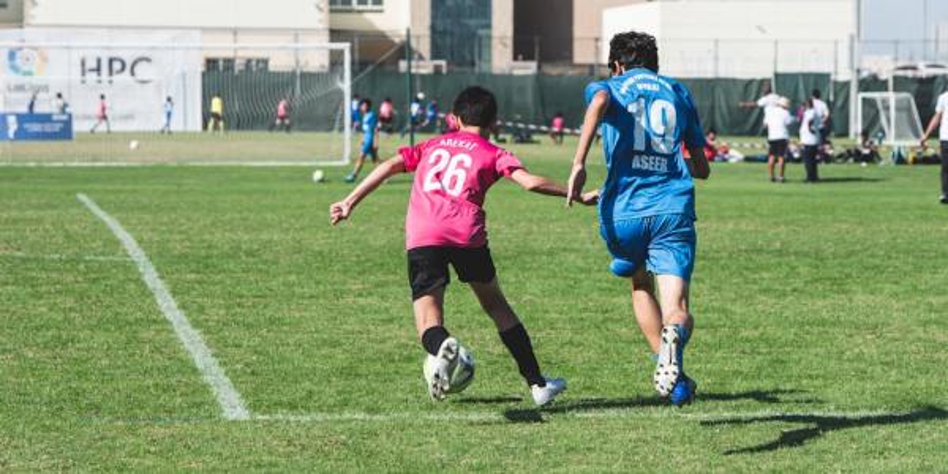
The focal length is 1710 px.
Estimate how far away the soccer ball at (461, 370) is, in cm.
808.6
